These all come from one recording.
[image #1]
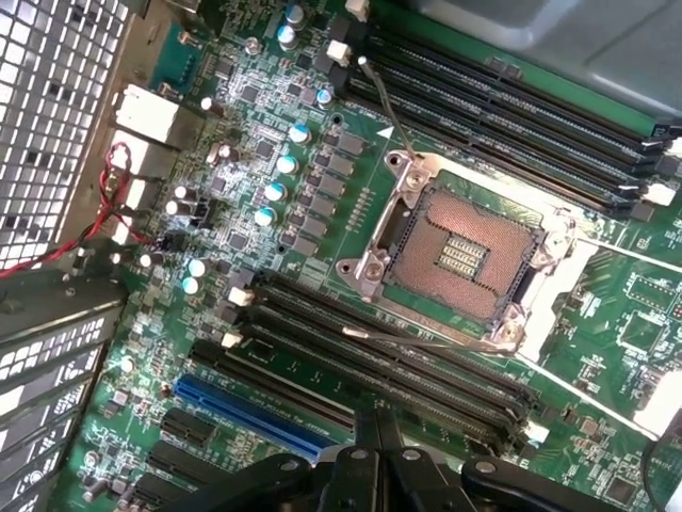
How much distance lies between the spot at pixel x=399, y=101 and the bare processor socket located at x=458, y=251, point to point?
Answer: around 7.5 centimeters
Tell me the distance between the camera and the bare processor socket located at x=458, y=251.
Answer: around 19.9 centimeters
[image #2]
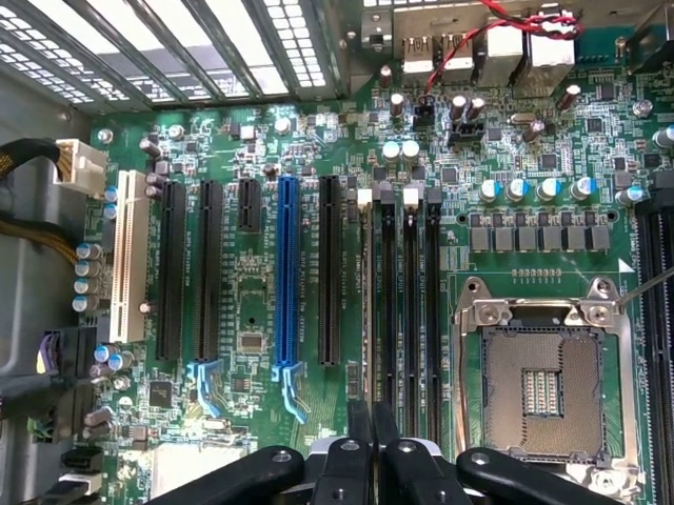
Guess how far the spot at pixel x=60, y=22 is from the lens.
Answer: around 15.4 centimeters
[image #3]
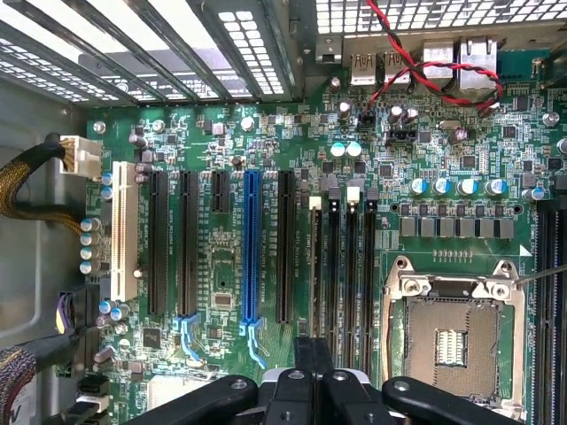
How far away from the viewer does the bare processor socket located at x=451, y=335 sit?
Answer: around 19.8 centimeters
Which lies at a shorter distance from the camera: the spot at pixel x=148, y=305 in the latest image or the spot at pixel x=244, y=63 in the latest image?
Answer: the spot at pixel x=244, y=63 in the latest image
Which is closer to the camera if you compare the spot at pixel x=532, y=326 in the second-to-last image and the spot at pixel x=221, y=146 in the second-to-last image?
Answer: the spot at pixel x=532, y=326 in the second-to-last image
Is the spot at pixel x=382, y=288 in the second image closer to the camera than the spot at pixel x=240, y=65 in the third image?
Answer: no
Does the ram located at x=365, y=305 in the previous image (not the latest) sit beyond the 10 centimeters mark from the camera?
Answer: yes
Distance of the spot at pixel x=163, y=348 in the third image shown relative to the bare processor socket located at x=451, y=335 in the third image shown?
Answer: around 17.7 centimeters
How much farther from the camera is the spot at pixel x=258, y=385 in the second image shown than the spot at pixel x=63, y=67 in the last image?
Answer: 3.7 centimeters
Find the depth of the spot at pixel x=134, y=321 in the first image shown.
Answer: around 21.6 centimeters
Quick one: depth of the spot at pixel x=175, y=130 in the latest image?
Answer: around 22.3 centimeters
